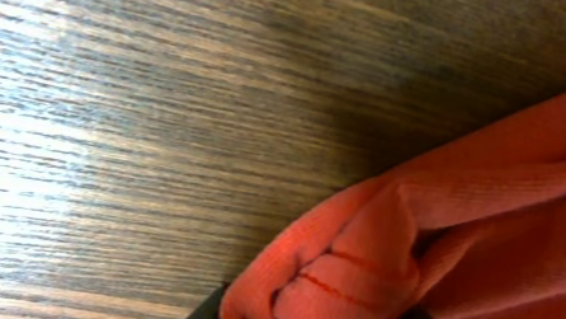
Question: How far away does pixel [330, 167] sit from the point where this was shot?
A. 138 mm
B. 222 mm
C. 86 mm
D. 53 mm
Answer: C

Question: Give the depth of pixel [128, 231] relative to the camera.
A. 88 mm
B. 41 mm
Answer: A

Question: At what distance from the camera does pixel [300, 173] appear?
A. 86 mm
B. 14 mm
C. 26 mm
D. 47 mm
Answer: A

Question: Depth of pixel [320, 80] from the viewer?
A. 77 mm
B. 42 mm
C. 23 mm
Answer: A

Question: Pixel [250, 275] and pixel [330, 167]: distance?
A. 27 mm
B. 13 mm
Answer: A

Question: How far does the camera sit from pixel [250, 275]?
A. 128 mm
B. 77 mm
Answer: B

